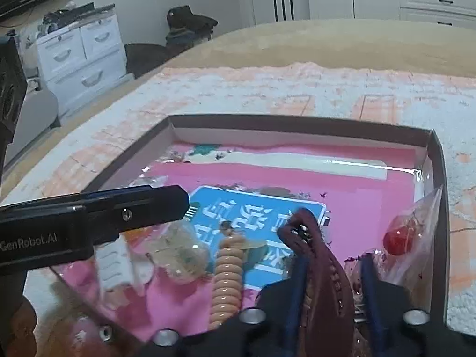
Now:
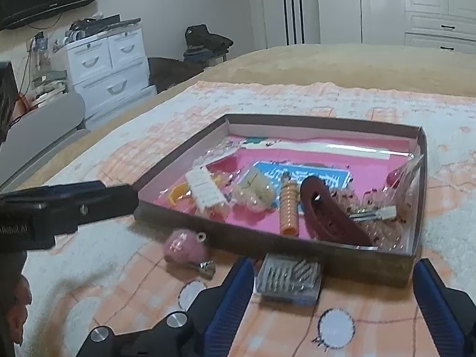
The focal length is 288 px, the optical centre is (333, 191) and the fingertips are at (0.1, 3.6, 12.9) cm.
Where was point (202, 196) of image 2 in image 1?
[105, 267]
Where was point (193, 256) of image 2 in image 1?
out of view
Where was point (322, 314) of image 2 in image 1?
out of view
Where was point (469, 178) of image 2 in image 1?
out of view
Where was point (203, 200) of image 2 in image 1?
[104, 277]
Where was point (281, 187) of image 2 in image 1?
[219, 246]
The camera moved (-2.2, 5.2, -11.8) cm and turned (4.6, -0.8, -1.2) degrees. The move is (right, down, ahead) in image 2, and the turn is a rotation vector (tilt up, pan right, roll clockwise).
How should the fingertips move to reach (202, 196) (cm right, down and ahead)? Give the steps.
In image 1: (105, 267)
Lens distortion: too large to triangulate
Depth by eye ≈ 25.0 cm
Right of the camera ≈ -12.2 cm
Down from the camera ≈ 0.5 cm
From the fingertips = (right, down, depth) - fingertips = (-12.2, 0.5, 25.0) - (0.1, 3.6, 12.9) = (-12.3, -3.1, 12.1) cm
Between the fingers? no
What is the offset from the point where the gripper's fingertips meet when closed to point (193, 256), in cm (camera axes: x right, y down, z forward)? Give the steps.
In image 1: out of view, so can't triangulate
Depth by eye ≈ 21.1 cm
Right of the camera ≈ -11.4 cm
Down from the camera ≈ 5.3 cm
From the fingertips = (right, down, depth) - fingertips = (-11.4, 5.3, 21.1) - (0.1, 3.6, 12.9) = (-11.5, 1.7, 8.2) cm
Between the fingers? no
